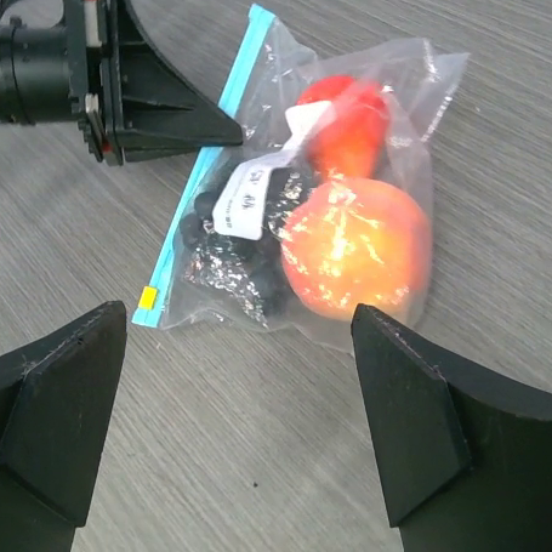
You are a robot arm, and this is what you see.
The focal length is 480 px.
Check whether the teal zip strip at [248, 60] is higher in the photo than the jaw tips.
Yes.
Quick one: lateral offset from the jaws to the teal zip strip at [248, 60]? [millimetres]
The lateral shift required before the jaws line up with the teal zip strip at [248, 60] is 3 millimeters to the right.
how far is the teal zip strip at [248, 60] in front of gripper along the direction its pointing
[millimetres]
To be level with the teal zip strip at [248, 60], the gripper must still advance 229 millimeters.
